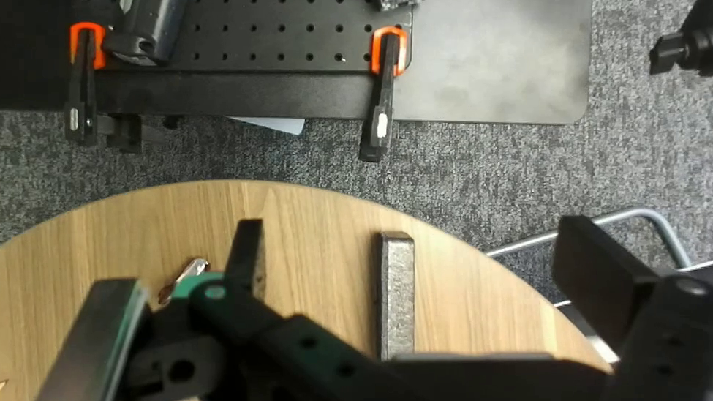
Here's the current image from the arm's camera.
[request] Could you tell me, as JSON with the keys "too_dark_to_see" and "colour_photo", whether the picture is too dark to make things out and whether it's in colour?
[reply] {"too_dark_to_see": false, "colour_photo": true}
[request] Let me know the depth of the dark bench at pixel column 492, row 65. Don't use digits.
[reply] Forty-eight centimetres.
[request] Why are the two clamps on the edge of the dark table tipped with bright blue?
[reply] The clamps' coloured parts are orange, not blue.
[request] Work out how far the surface at column 58, row 391 is from the point at pixel column 397, row 291. Don't use digits.
[reply] Forty-two centimetres.
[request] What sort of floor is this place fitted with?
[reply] The floor is covered in speckled grey carpet.
